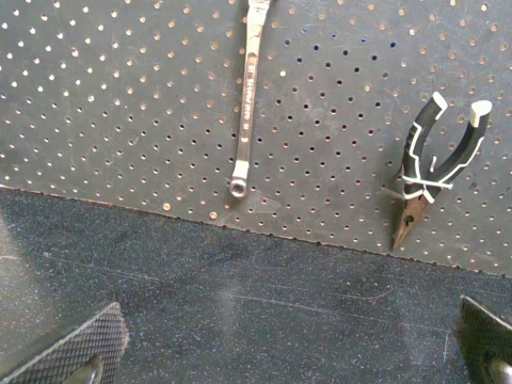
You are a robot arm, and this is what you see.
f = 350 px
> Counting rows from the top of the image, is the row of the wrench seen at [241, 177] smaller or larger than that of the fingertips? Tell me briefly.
The row number is smaller for the wrench seen at [241, 177].
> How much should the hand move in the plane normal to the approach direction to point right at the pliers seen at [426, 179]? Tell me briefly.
It's 11.3cm right and 5.2cm down.
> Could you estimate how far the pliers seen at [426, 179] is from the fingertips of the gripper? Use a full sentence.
From the fingertips, the distance to the pliers seen at [426, 179] comes to 24.9cm.
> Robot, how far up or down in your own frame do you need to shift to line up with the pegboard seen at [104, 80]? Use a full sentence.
From the hand camera's perspective, the pegboard seen at [104, 80] is offset from the gripper centerline by 2.4cm up.
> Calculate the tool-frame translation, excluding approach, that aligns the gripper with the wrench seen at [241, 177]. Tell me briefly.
The gripper should go 5.5cm left and 6.3cm down.
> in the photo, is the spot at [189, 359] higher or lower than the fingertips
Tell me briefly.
The spot at [189, 359] is lower in the photo.
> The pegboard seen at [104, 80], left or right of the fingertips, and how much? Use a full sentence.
Measured left/right from the fingertips, the pegboard seen at [104, 80] sits 18.7cm left.
